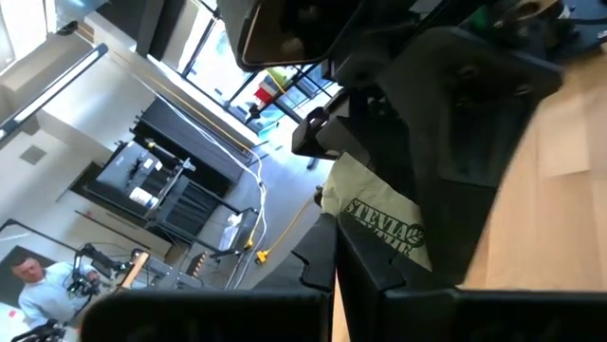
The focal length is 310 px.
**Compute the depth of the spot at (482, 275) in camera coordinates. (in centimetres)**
About 32.9 centimetres.

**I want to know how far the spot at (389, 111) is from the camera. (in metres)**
About 0.154 metres.

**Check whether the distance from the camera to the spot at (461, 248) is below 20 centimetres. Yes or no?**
Yes.

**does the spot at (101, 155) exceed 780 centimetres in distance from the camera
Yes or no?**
No.

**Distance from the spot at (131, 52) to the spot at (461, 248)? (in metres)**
About 5.594 metres.

